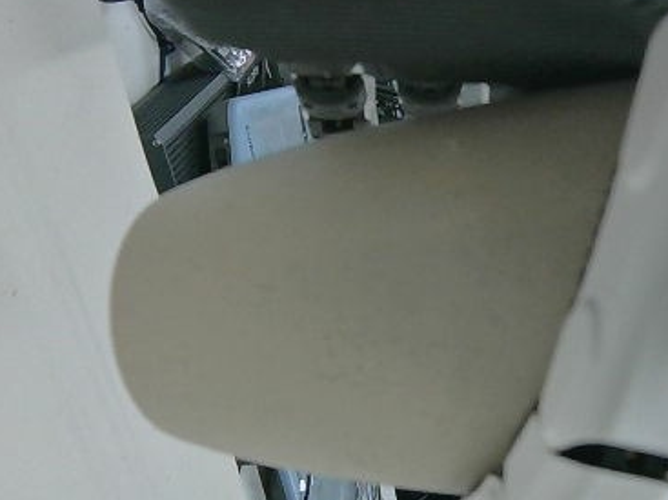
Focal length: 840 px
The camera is 25.7 centimeters above the work surface.
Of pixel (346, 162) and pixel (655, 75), pixel (655, 75) is higher.
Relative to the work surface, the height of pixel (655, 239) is 26.5 centimeters.
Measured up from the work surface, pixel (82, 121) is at 0.0 centimeters.
